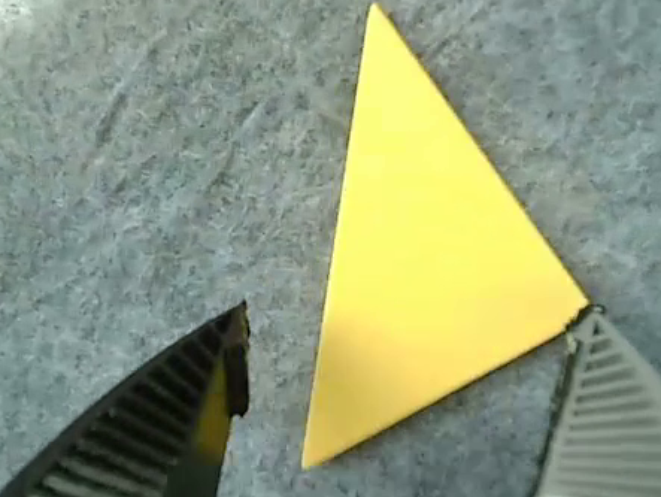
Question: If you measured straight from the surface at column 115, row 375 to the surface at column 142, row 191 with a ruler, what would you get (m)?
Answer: Looks like 0.045 meters.

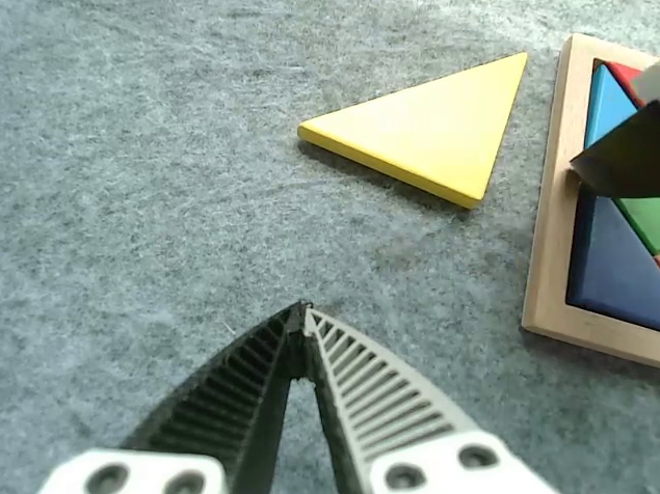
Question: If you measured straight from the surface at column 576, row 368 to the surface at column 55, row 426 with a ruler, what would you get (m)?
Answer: Looks like 0.163 meters.

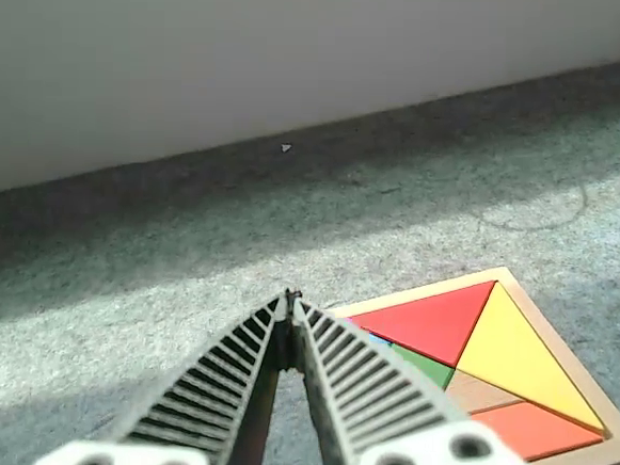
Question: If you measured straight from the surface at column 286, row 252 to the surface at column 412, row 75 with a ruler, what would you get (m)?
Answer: Looks like 0.245 meters.

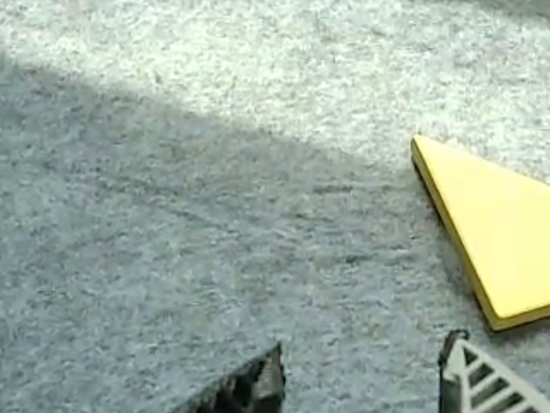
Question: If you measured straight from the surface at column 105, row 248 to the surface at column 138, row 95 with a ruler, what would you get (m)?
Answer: Looks like 0.061 meters.

